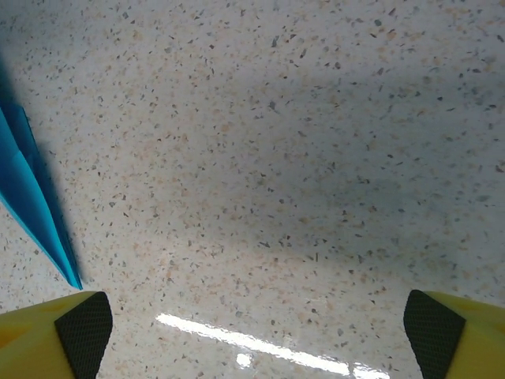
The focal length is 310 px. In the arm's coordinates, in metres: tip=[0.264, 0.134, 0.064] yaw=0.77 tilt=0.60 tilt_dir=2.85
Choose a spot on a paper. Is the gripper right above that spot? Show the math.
Paper: at (27, 191)
Where the gripper would land: (295, 272)
Gap right in the picture: about -0.170 m
Gap up in the picture: about 0.044 m
Picture right, in the arm's axes = (cos(yaw), sin(yaw)) = (cos(0.77), sin(0.77)) = (0.718, 0.696)
Picture up, in the arm's axes = (-sin(yaw), cos(yaw)) = (-0.696, 0.718)
Move = gap right * picture right + gap up * picture up = -0.170 * (0.718, 0.696) + 0.044 * (-0.696, 0.718) = (-0.153, -0.087) m
Target = tip + move = (0.264, 0.134) + (-0.153, -0.087) = (0.111, 0.047) m
Length of the move = sqrt((-0.153)^2 + (-0.087)^2) = 0.176 m
Lined up (within 0.02 m)? 0.176 >= 0.02, so no
